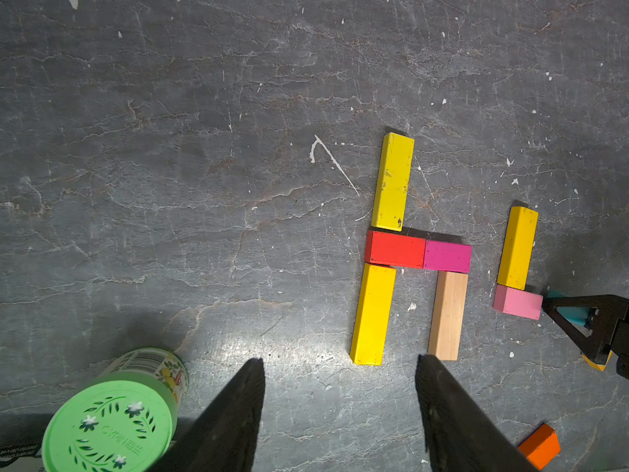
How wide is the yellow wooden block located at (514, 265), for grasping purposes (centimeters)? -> The real-world width of the yellow wooden block located at (514, 265) is close to 3.4cm.
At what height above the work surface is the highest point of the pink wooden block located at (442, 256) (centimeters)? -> The top of the pink wooden block located at (442, 256) is 1.5cm above the work surface.
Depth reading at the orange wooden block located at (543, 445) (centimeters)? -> The range from the camera to the orange wooden block located at (543, 445) is 32.5cm.
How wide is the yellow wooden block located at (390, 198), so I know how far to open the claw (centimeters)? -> The real width of the yellow wooden block located at (390, 198) is roughly 3.1cm.
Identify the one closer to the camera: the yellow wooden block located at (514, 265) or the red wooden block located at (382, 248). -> In this photo, of the yellow wooden block located at (514, 265) and the red wooden block located at (382, 248), the one closer to the camera is the red wooden block.
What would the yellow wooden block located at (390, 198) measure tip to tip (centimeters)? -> The longest visible dimension of the yellow wooden block located at (390, 198) is 8.8cm.
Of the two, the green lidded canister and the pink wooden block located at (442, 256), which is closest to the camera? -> Of the green lidded canister and the pink wooden block located at (442, 256), nearest the camera position is the green lidded canister.
